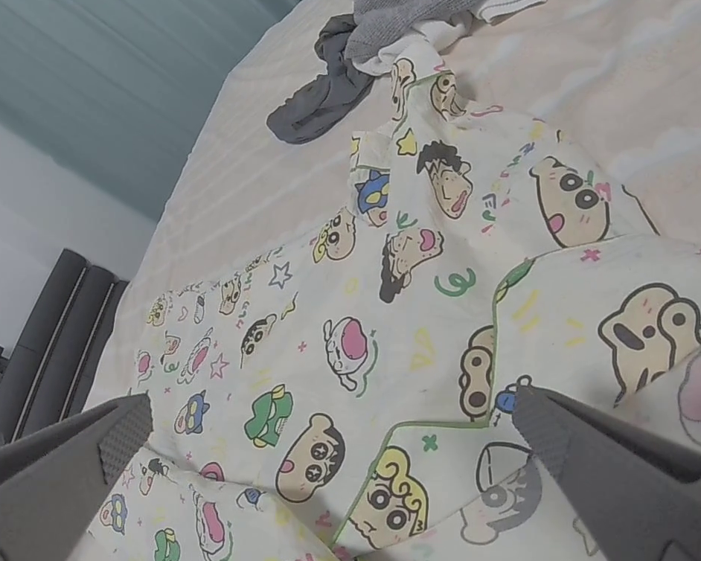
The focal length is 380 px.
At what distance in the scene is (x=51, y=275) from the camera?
1.71 metres

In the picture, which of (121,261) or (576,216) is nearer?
(576,216)

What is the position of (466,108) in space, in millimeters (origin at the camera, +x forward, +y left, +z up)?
(254, -86, 121)

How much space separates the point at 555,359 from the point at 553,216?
6.3cm

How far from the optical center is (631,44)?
0.568 ft

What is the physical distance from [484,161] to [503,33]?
0.15m

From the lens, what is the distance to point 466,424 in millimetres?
169

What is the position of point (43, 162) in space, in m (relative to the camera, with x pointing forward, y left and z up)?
(1.747, 1.777, 0.612)

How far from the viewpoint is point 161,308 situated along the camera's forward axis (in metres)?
0.51

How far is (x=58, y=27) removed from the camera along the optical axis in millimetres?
1188

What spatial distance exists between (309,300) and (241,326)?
0.306 feet

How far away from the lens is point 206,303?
414 mm

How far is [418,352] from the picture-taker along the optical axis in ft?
0.64

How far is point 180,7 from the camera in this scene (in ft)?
3.94

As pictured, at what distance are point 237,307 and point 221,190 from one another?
1.001ft

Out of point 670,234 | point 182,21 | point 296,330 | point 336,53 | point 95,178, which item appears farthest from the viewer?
point 95,178

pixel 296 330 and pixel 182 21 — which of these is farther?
pixel 182 21

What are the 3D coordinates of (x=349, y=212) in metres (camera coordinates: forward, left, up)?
(0.286, 0.001, 0.051)

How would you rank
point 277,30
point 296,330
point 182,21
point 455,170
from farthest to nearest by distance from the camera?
point 182,21, point 277,30, point 296,330, point 455,170

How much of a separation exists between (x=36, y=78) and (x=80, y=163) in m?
0.56

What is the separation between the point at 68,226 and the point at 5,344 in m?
0.74

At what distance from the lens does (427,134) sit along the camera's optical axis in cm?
24.3

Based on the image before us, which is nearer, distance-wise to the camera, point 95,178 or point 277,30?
point 277,30
